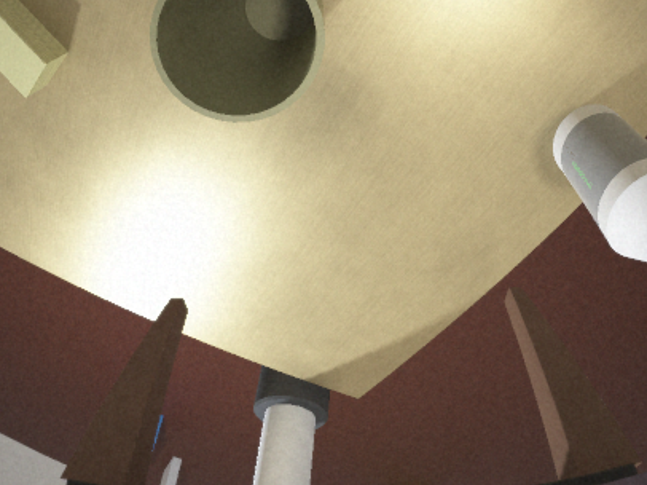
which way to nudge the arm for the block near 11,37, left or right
Hmm, left.
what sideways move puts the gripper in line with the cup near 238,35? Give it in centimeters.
5.4 centimeters to the left, approximately.
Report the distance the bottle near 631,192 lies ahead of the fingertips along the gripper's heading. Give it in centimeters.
About 7.6 centimeters along the axis.
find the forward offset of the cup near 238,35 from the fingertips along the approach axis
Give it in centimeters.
About 15.3 centimeters, forward only.
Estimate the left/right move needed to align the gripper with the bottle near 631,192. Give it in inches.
About 5.6 inches to the right, I think.
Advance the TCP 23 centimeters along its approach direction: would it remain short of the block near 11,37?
nope
